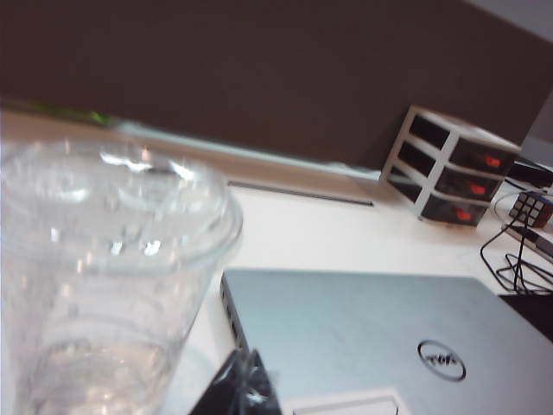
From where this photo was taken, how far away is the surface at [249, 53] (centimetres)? approx. 59.7 cm
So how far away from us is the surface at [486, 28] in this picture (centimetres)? approx. 68.8 cm
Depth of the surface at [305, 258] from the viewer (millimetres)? approx. 438 mm
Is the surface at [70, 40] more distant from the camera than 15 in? yes
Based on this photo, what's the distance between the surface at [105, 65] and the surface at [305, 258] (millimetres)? approx. 390 mm
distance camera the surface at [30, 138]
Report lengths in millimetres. approx. 490 mm
